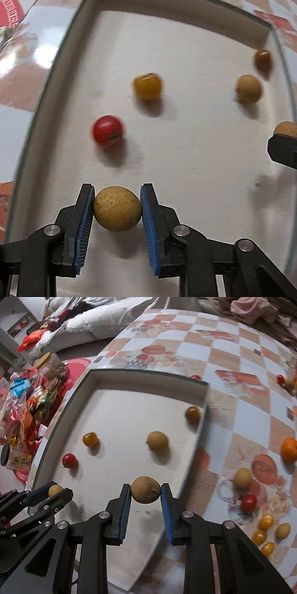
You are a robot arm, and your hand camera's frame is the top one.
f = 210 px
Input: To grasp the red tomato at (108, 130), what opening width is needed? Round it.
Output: 2 cm, roughly.
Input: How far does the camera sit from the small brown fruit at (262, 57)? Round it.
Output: Depth: 18 cm.
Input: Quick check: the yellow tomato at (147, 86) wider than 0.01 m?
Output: yes
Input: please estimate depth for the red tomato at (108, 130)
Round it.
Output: It's 14 cm away.
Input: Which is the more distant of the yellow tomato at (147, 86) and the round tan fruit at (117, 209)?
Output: The yellow tomato is more distant.
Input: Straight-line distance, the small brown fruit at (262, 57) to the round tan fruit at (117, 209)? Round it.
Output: I get 21 cm.
